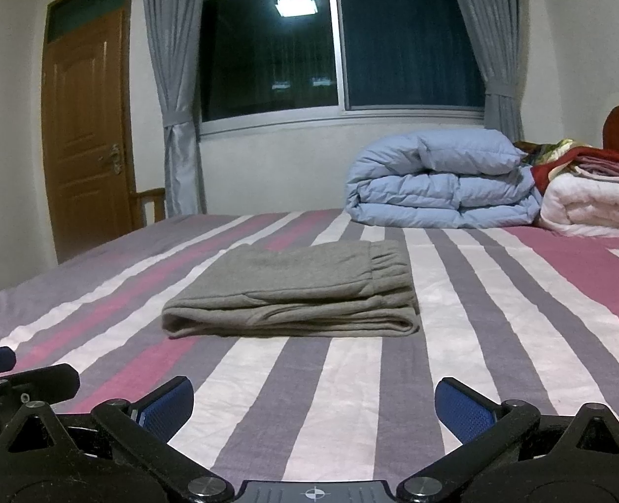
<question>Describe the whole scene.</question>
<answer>A folded grey garment lies on a striped bed, with the two jaws of a gripper in the foreground. Folded bedding is stacked at the back right, beneath a dark window with grey curtains. A closed brown door is on the left.</answer>
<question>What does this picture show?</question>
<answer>A robot gripper faces a folded grey garment lying on a bed, with folded bedding behind it.</answer>
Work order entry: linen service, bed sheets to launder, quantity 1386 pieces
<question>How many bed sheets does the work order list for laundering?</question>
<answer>The work order lists 1386 pieces.</answer>
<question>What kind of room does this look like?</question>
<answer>A bedroom</answer>
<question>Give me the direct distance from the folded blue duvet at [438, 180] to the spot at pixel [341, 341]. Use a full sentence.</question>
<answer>The distance of the folded blue duvet at [438, 180] from the spot at pixel [341, 341] is about 68.8 cm.</answer>
